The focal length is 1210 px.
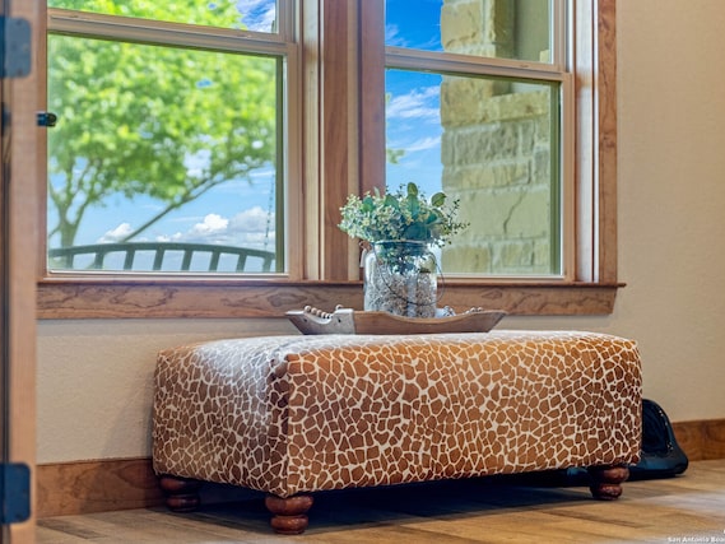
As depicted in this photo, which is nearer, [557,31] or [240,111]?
[240,111]

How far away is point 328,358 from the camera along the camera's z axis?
318 centimetres

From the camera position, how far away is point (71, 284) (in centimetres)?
356

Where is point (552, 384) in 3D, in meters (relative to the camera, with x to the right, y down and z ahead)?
(0.56, 0.33, 3.58)

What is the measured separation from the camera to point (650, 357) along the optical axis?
15.6ft

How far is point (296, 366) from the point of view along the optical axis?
3.12m

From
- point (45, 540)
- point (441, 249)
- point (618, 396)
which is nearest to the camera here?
point (45, 540)

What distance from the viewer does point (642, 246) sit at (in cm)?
477

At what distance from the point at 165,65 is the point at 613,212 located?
184cm

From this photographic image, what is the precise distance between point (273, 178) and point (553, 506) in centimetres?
140

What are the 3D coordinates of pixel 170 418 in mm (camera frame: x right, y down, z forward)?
(-566, 431, 3548)

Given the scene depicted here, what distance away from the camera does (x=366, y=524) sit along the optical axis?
11.0 feet

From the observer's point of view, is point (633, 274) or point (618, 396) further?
point (633, 274)

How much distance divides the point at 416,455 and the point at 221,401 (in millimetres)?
556

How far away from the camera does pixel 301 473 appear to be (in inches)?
123

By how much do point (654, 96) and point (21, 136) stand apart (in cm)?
343

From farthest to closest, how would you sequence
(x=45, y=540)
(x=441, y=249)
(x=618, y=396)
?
(x=441, y=249)
(x=618, y=396)
(x=45, y=540)

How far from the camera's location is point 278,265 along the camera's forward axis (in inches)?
159

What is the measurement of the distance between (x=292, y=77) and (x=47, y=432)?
1.42 meters

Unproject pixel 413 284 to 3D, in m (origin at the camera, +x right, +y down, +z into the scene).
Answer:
(0.16, 0.04, 3.70)

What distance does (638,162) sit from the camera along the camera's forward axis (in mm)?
4752

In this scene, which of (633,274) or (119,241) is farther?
(633,274)

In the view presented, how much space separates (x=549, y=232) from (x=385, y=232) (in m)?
1.18
